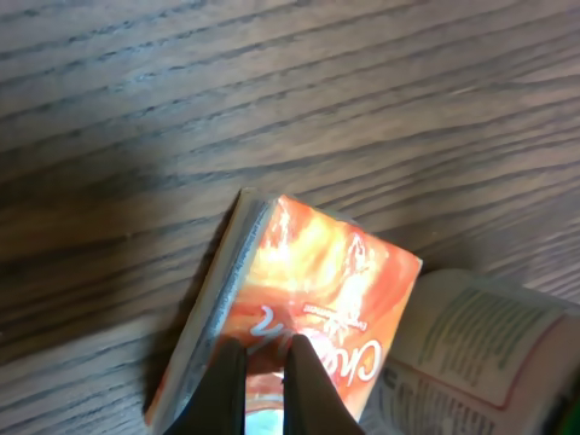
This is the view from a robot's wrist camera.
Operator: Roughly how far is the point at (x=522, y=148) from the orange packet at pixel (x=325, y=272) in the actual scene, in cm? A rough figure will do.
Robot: 12 centimetres
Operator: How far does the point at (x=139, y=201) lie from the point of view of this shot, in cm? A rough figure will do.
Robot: 10 centimetres
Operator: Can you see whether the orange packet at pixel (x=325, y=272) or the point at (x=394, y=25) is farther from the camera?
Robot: The point at (x=394, y=25)
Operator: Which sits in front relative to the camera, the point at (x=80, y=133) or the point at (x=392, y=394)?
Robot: The point at (x=80, y=133)
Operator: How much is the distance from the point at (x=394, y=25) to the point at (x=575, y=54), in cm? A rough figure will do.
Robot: 9 centimetres
